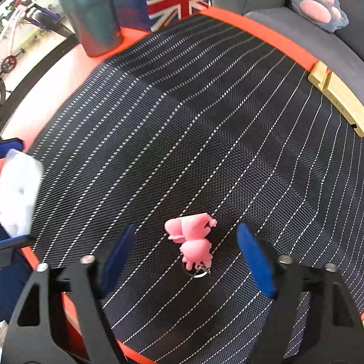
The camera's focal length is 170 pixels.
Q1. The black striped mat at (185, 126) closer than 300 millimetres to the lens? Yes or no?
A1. Yes

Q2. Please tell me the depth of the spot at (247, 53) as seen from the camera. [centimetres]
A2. The spot at (247, 53) lies at roughly 17.4 centimetres from the camera.

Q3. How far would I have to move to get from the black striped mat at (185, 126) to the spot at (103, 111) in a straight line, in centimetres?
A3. A straight line from the black striped mat at (185, 126) to the spot at (103, 111) would be 8.9 centimetres long.

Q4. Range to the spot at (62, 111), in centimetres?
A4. Looking through the camera, the spot at (62, 111) is about 16.1 centimetres away.

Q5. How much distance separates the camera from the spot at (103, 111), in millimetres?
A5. The range from the camera to the spot at (103, 111) is 156 millimetres.

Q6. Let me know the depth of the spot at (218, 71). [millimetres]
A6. The spot at (218, 71) has a depth from the camera of 165 millimetres.

